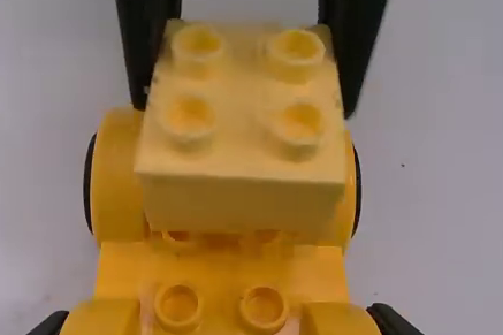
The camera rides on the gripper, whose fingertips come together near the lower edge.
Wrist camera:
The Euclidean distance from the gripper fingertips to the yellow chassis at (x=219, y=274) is 1.4 centimetres.
